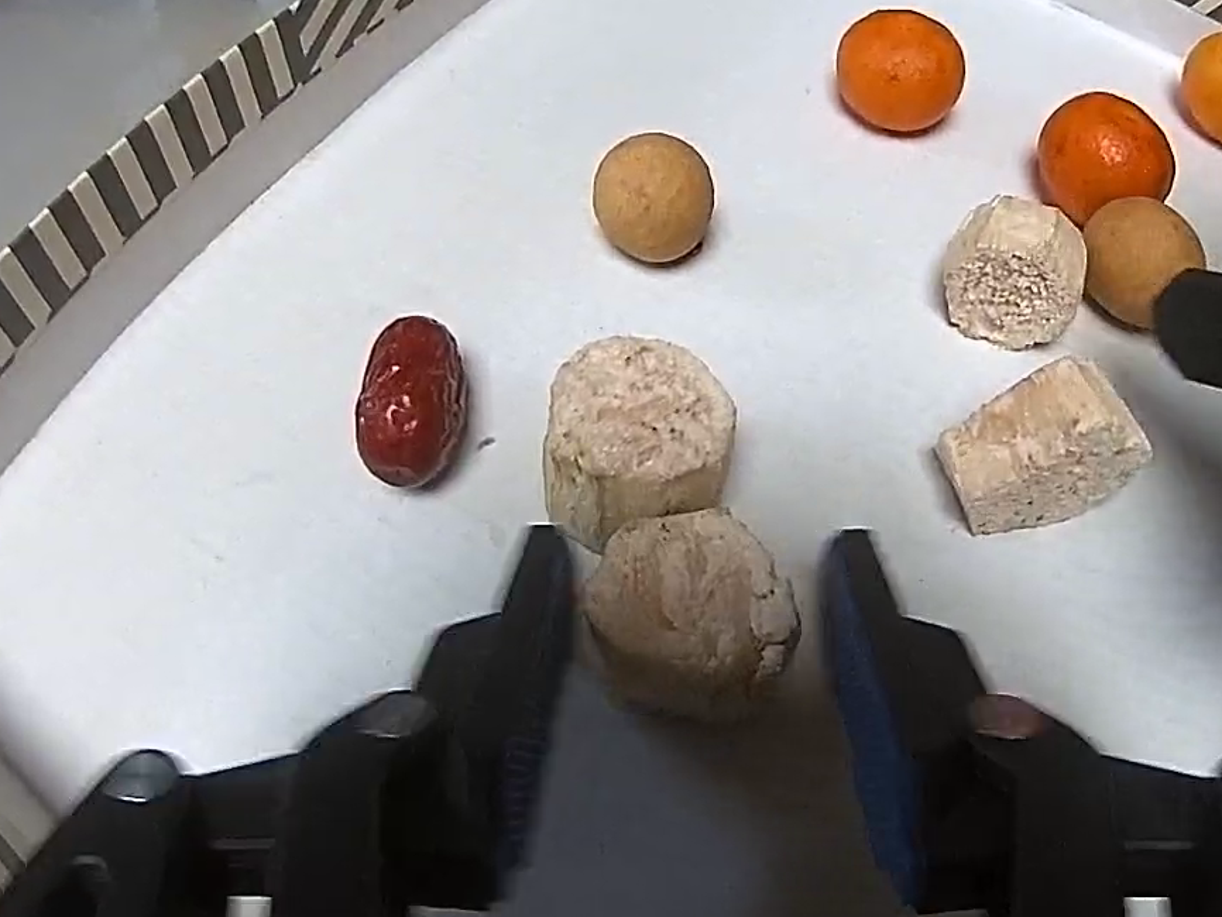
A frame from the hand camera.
To grasp the red date seen at <409, 411>, the gripper must open about 0.7 in.
In reality, the tan ball-shaped fruit seen at <652, 181> is 0.9 in wide.
